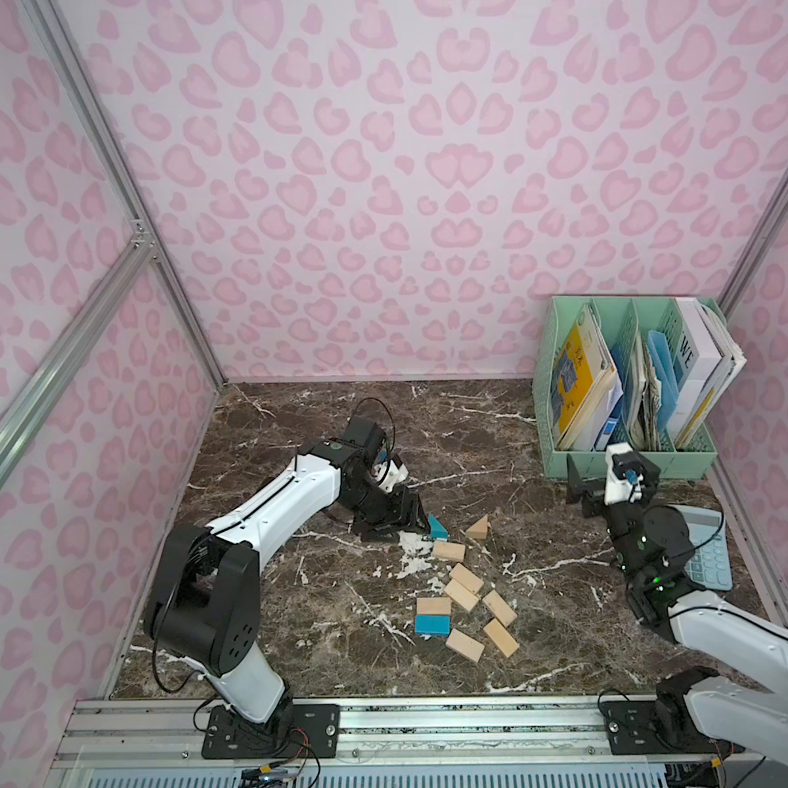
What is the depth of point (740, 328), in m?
1.078
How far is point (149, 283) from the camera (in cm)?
99.1
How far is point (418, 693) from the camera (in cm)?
78.9
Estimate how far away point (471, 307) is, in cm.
112.2
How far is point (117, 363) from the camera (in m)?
0.898
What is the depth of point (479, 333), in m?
1.176
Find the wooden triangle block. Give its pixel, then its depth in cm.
(478, 531), 95.5 cm
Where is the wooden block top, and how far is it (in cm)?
(442, 550), 93.4 cm
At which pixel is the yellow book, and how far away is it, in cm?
(582, 366), 98.6 cm
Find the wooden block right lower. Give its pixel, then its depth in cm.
(494, 629), 83.9 cm
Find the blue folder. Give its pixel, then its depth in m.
(662, 362), 0.911 m
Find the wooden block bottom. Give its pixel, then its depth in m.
(464, 645), 0.827 m
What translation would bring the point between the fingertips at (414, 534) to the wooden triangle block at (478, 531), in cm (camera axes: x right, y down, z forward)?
12.1, 2.0, 10.6
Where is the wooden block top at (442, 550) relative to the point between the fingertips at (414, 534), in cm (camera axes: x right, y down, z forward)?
5.0, 5.1, 8.6
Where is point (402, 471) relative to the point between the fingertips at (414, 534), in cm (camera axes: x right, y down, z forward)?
-2.1, -10.7, 1.0
